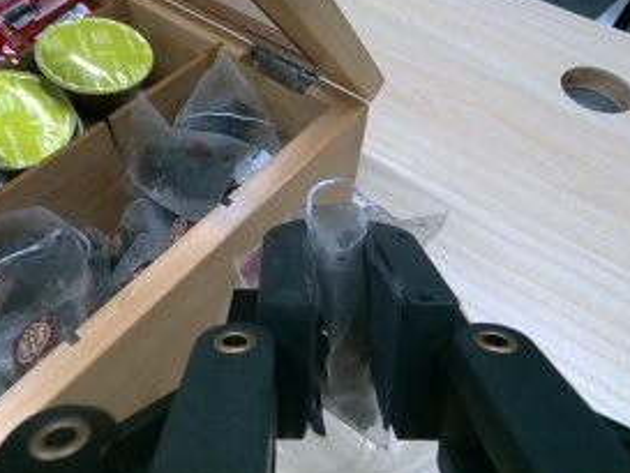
Operator: please estimate depth for the pyramid tea bag seen at (345,254)
(Unit: centimeters) Just the number.
Robot: 9.4
Operator: Quick one: depth of the spot at pixel (428,308) in centimeters? Just the number.
Robot: 7.5
Operator: Can you tell how far the spot at pixel (582,54) is from the camera in centimeters? Just the number.
Robot: 37.9
Operator: Looking at this photo, what's the depth of the spot at pixel (125,77) in centimeters? Just the number.
Robot: 22.9
Operator: Can you tell how far the spot at pixel (485,79) is from the camera in centimeters? Just the number.
Robot: 35.4
